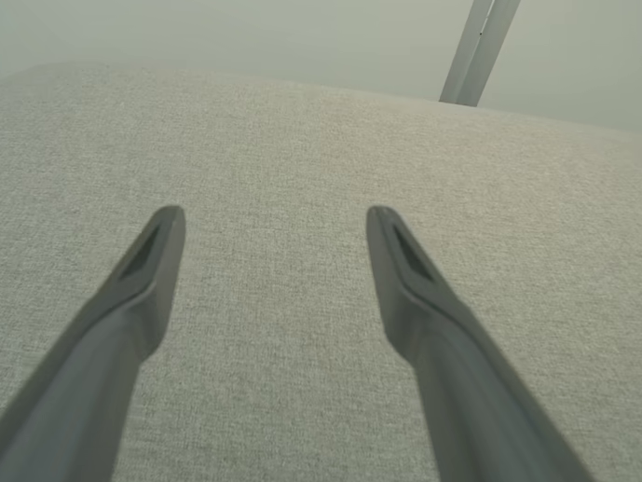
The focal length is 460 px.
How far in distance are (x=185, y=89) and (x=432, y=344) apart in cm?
41.0

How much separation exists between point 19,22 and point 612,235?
0.87 m

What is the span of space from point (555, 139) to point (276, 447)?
1.369ft

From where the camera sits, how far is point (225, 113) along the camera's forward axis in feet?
1.26

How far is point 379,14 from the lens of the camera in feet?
2.39

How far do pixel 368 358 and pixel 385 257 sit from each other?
14.7 cm

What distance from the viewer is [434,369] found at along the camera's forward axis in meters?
0.08

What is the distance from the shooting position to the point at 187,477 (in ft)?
0.59

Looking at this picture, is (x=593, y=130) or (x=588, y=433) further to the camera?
(x=593, y=130)

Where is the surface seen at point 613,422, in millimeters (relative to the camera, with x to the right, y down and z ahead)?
(136, 84, 236)

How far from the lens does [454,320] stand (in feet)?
0.26

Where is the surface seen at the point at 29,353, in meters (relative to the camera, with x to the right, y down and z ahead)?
(-0.131, 0.052, 0.193)

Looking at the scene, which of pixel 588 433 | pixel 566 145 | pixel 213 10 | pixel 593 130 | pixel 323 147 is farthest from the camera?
pixel 213 10

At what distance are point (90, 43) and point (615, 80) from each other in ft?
3.03

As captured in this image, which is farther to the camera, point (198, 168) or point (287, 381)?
point (198, 168)

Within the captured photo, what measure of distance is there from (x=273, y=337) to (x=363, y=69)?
2.179 ft

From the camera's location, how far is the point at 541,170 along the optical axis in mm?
400

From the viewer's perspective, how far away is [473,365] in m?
0.07

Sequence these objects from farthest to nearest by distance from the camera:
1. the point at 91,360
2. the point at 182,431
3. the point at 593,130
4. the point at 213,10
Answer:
the point at 213,10, the point at 593,130, the point at 182,431, the point at 91,360

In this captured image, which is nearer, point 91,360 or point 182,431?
point 91,360

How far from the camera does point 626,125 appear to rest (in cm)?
89.1

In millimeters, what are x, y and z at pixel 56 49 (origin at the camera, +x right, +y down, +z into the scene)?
(-461, -333, 713)

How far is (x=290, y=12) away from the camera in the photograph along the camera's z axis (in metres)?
0.71
